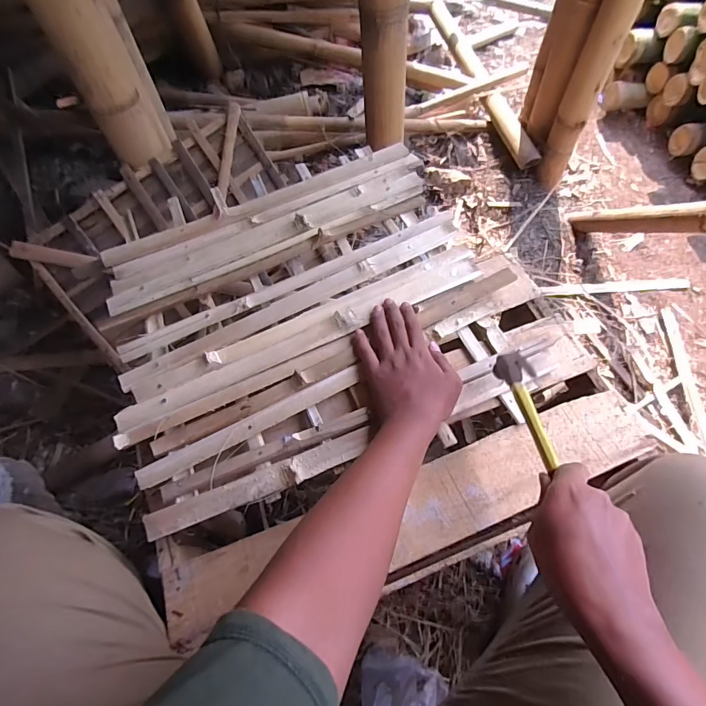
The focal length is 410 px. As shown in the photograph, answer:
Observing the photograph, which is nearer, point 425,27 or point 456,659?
point 456,659

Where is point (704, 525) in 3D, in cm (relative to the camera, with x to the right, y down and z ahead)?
(30.9, 15.1, 36.4)

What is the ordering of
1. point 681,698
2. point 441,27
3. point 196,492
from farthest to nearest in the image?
point 441,27, point 196,492, point 681,698

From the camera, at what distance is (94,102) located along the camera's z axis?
0.707m

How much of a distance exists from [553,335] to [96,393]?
0.939 metres

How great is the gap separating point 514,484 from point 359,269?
1.143 ft

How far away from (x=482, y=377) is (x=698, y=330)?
0.800m

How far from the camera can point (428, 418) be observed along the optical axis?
0.452 m

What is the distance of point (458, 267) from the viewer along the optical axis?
0.595 meters

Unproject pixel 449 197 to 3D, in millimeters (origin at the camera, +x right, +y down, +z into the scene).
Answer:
(275, -441, 1175)

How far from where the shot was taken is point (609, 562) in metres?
0.308

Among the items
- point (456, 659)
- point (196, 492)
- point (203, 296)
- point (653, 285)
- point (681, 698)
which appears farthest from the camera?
point (653, 285)

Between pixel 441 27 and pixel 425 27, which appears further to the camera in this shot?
pixel 425 27

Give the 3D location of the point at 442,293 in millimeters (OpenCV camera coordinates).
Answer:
(124, -83, 576)

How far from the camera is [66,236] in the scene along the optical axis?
80.3cm

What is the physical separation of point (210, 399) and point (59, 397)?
1.977 feet

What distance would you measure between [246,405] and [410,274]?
29.0 cm

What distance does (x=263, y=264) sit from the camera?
0.610 m

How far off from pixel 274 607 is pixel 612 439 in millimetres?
444

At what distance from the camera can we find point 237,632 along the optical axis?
0.816 feet

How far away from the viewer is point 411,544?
45.8 cm

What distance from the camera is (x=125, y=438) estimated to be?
0.473 metres

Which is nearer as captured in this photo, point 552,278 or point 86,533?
point 86,533
